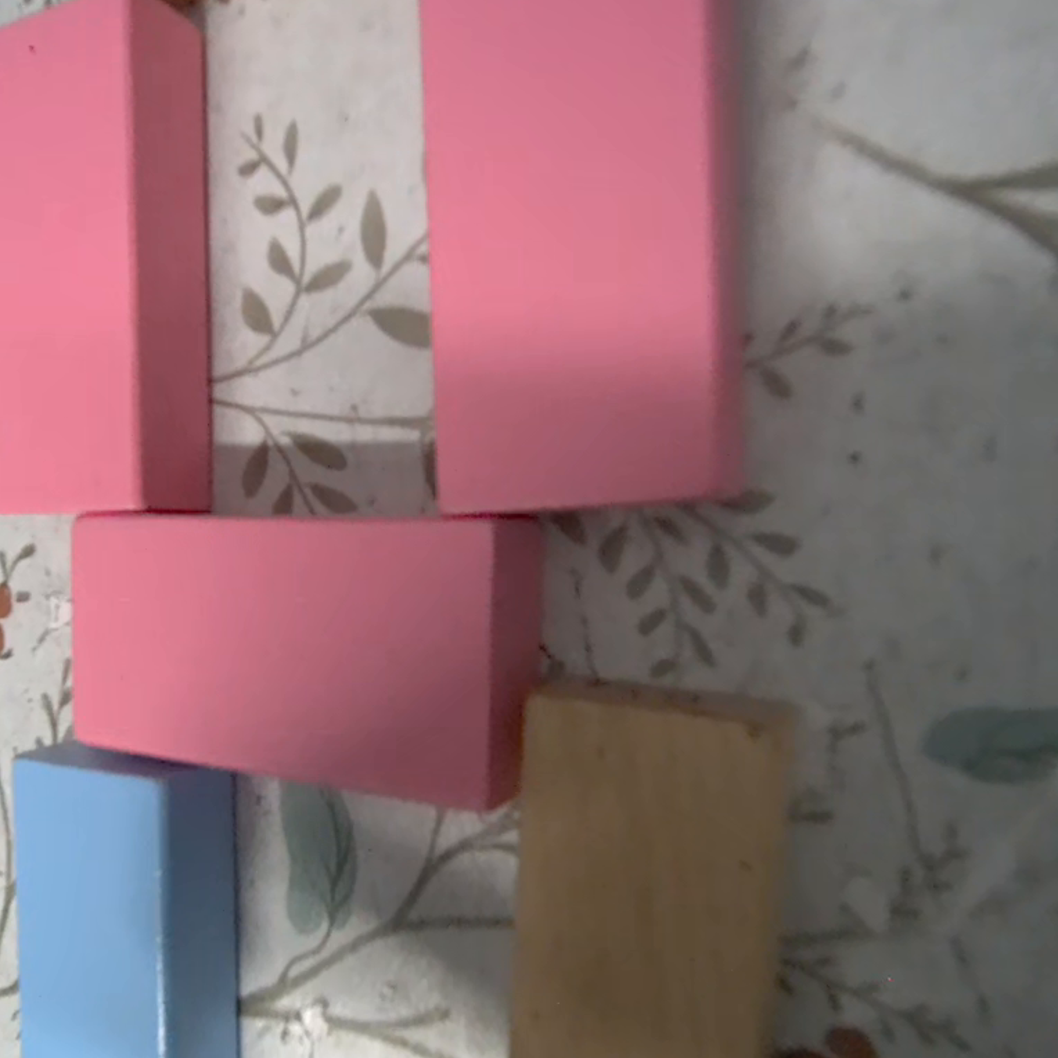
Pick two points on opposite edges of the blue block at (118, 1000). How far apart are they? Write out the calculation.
Actual span ~ 3.1 cm
Edges: (21, 1004), (235, 997)
Apparent span = sqrt((235 - 21)**2 + (1004 - 997)**2) = 214 px
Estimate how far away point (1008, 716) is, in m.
0.086
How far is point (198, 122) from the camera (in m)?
0.123
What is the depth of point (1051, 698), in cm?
8.5
